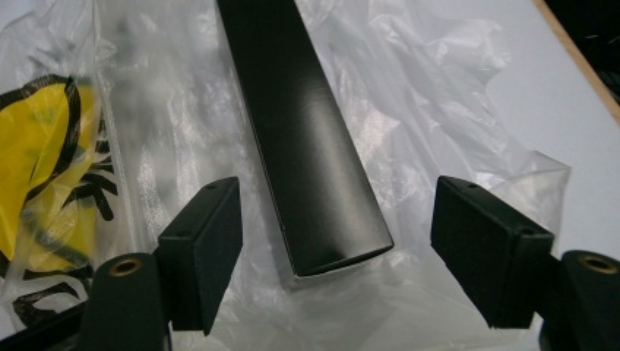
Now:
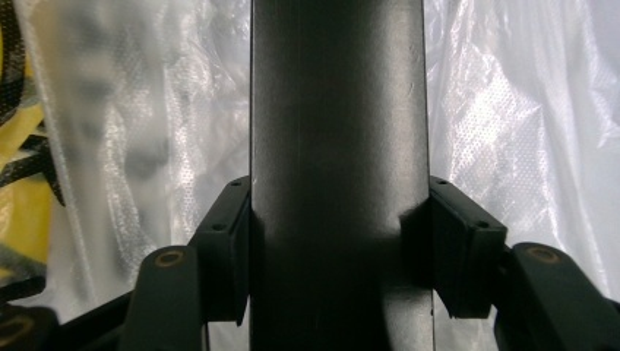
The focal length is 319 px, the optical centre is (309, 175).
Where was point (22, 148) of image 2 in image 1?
[81, 180]
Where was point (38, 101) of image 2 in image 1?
[88, 155]
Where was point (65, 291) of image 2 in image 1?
hidden
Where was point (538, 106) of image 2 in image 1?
[399, 121]
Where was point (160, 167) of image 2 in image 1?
[170, 192]
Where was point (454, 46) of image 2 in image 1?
[344, 98]
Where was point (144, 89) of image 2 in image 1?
[157, 143]
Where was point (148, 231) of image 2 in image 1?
hidden
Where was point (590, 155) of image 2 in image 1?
[431, 138]
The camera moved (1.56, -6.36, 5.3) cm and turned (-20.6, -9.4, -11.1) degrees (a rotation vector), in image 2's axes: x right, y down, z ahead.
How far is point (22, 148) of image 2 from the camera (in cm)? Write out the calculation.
Match in image 1: (81, 180)
Lens distortion: small
Corrected for the turn = (81, 180) rotated by (20.6, 9.4, 11.1) degrees = (152, 27)
Shift in x = 152 - 22 = 130 px
Pixels from centre = 152 - 309 = -157 px
Depth = (focal length * move right - pixels from centre * move ahead) / shift = (319 * 1.56 - (-157) * 5.3) / 130 = (497.64 - (-832.1)) / 130 = 1329.74 / 130 = 10.2 cm
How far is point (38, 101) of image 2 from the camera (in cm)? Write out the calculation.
Match in image 1: (88, 155)
Lens distortion: small
Corrected for the turn = (88, 155) rotated by (20.6, 9.4, 11.1) degrees = (158, 0)
Shift in x = 158 - 38 = 120 px
Pixels from centre = 158 - 309 = -151 px
Depth = (focal length * move right - pixels from centre * move ahead) / shift = (319 * 1.56 - (-151) * 5.3) / 120 = (497.64 - (-800.3)) / 120 = 1297.94 / 120 = 10.8 cm
